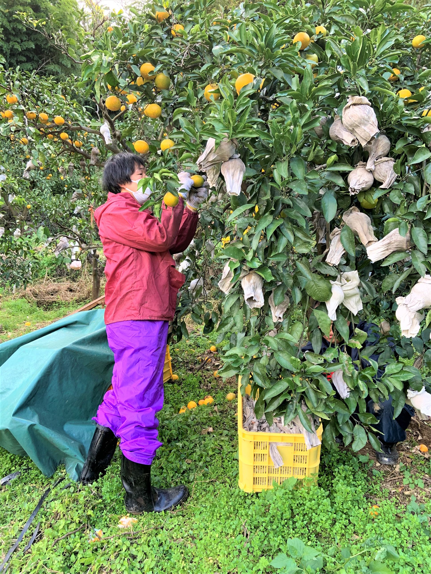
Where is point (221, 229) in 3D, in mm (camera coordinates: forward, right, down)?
(1977, 30, -310)

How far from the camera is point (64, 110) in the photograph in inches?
99.8

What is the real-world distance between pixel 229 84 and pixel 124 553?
1.87 m

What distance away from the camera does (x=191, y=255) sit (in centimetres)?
222

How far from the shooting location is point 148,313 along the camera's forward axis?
5.81 ft

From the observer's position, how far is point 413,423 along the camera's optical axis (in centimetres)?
238

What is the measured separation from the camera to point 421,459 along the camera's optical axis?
206cm

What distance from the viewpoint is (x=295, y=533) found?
1.58 metres

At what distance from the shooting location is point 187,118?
1.58 m

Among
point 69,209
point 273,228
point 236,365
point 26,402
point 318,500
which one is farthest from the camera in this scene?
point 69,209

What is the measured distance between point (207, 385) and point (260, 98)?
2250 millimetres

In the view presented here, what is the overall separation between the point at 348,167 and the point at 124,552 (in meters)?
1.77

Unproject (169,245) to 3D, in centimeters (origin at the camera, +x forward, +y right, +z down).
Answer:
(168, -21, -19)

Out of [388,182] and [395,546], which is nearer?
[388,182]

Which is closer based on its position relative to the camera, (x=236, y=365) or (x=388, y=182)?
(x=388, y=182)

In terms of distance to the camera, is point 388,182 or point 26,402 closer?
point 388,182

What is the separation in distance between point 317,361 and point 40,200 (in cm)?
404

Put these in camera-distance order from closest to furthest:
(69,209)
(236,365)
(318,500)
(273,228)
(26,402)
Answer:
(273,228)
(236,365)
(318,500)
(26,402)
(69,209)

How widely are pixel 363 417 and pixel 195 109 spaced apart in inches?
54.7

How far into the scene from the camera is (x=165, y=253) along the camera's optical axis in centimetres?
184

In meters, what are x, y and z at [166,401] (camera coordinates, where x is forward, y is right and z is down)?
(2.73, -0.36, 0.85)

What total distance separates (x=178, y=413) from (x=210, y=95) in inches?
80.1

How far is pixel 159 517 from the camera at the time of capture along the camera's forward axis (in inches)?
70.2
